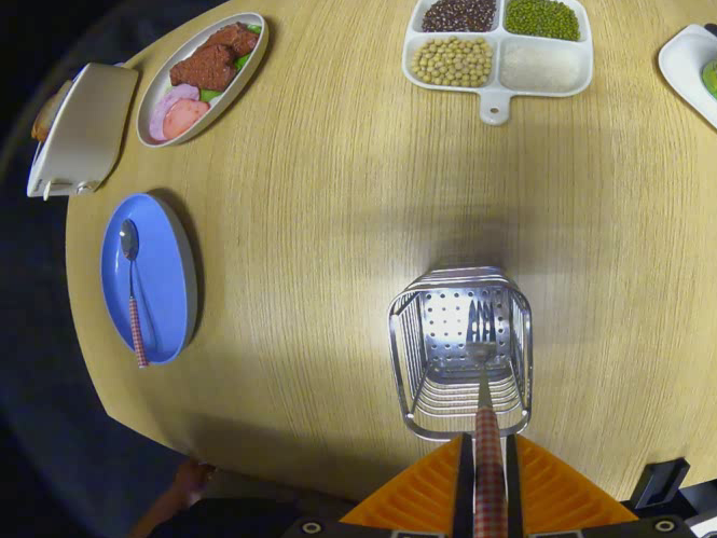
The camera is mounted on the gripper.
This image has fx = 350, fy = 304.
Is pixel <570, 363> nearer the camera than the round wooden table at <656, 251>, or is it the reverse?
the round wooden table at <656, 251>

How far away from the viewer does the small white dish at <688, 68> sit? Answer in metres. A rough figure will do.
0.16 metres

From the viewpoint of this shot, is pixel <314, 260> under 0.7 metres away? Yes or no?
yes

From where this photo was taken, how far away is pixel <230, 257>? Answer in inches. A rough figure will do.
14 inches

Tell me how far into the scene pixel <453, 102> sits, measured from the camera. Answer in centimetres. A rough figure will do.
25 centimetres

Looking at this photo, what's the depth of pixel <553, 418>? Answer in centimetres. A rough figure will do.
26 centimetres

